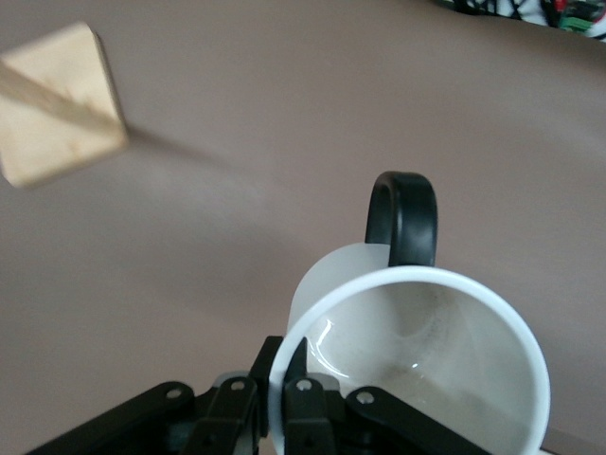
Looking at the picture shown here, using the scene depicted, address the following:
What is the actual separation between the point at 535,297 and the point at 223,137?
384mm

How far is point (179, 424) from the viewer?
0.106m

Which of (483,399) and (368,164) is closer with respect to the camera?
(483,399)

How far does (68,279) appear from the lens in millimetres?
440

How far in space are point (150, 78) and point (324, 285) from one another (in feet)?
1.398

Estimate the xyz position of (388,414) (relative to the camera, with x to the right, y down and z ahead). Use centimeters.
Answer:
(2.3, 5.1, 10.1)

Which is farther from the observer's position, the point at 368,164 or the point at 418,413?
the point at 368,164

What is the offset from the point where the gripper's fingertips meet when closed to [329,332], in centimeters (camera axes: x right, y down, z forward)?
(2.2, -1.3, 1.6)

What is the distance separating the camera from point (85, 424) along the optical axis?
0.097m

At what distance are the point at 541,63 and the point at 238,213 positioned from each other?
37.2 centimetres

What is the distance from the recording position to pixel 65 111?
44.6 centimetres

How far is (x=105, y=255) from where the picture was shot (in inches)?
17.21

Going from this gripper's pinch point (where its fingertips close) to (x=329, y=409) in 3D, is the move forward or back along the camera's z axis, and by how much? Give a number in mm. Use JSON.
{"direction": "back", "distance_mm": 53}

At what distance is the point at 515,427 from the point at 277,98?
38.7 centimetres

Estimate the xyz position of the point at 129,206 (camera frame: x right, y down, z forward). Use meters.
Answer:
(-0.212, -0.030, 0.438)

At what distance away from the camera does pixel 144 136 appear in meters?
0.442

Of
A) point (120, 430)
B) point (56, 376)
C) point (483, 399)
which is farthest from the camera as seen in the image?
point (56, 376)

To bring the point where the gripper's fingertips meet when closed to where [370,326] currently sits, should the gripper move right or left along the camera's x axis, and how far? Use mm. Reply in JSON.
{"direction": "right", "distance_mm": 42}

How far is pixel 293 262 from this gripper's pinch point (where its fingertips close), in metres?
0.249

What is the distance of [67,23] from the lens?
463 mm

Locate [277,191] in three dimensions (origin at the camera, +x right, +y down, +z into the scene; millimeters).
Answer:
(-32, -46, 419)

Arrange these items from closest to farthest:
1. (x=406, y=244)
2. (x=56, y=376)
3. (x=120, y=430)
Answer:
(x=120, y=430), (x=406, y=244), (x=56, y=376)

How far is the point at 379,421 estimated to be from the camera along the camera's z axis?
0.326 feet

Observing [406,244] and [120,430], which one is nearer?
[120,430]

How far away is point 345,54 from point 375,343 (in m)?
0.354

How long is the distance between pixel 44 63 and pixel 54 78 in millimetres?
24

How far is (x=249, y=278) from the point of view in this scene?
0.416 m
